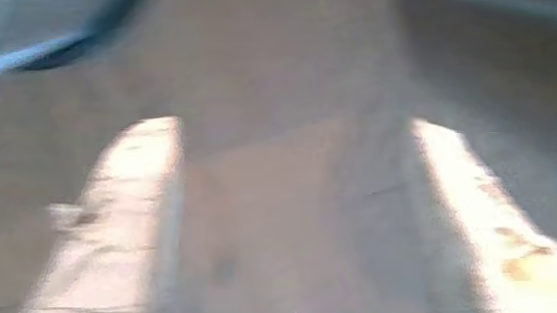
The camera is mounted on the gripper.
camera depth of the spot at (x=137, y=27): 53.0 cm.
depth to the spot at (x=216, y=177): 56.1 cm.
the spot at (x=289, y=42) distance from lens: 53.0 cm.
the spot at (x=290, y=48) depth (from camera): 53.2 cm.
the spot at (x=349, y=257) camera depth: 58.4 cm.
